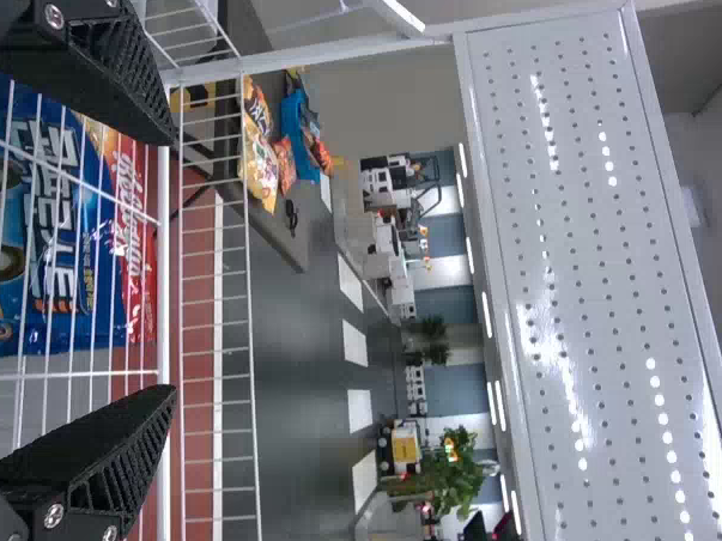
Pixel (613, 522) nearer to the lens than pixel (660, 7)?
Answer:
Yep.
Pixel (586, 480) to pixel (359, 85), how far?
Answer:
194.3 centimeters.
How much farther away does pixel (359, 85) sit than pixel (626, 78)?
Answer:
158.8 centimeters.
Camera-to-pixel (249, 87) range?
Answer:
124.9 centimeters.
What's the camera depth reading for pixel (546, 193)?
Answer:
46.3 centimeters.
